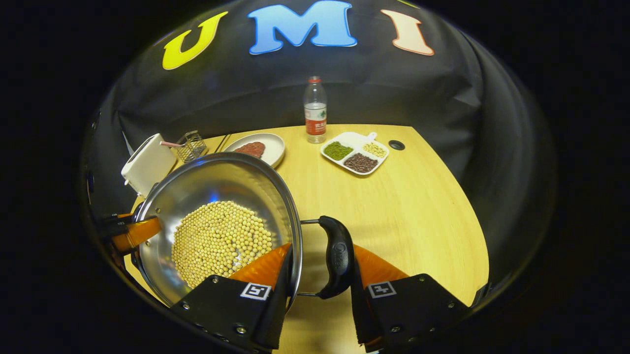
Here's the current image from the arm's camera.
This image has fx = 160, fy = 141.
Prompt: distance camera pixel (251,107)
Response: Pixel (251,107) sits about 495 mm away.

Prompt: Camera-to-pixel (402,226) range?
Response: Depth: 259 mm.

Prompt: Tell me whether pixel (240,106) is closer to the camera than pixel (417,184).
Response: no

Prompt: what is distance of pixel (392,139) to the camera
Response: I'd estimate 469 mm.

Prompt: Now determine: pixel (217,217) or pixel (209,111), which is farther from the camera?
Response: pixel (209,111)

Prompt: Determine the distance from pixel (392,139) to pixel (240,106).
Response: About 560 mm.

